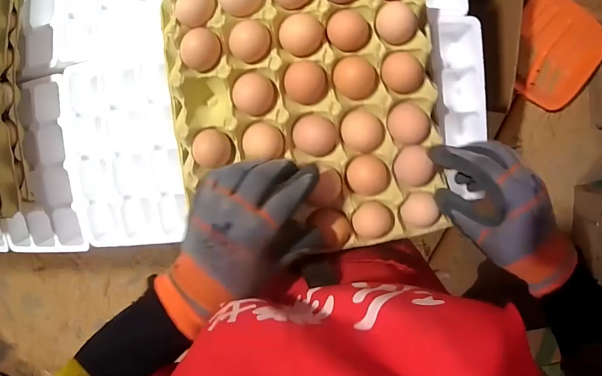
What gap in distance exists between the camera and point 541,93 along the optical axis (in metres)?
1.31

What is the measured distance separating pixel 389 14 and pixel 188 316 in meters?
0.34

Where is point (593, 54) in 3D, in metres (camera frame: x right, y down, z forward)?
(1.180, -0.531, 1.166)

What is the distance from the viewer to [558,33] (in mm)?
1167

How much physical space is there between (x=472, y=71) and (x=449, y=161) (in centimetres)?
21.0

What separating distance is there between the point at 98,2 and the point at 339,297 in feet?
1.53

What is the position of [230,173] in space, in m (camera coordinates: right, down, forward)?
(-0.059, -0.011, 0.315)

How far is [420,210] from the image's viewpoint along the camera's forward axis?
394 mm

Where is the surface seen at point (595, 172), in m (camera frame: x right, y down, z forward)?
(1.438, -0.036, 1.493)

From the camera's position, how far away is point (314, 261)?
378mm

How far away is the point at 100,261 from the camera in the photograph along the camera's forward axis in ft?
4.50

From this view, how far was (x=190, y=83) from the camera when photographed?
0.37 metres

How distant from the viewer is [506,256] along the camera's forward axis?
293 mm

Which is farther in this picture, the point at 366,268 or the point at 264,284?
the point at 366,268

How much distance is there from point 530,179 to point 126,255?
1.48 m

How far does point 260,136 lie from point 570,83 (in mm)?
1497

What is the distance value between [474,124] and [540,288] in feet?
0.86

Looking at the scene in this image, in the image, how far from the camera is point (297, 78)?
360 millimetres

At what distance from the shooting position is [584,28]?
1.10m
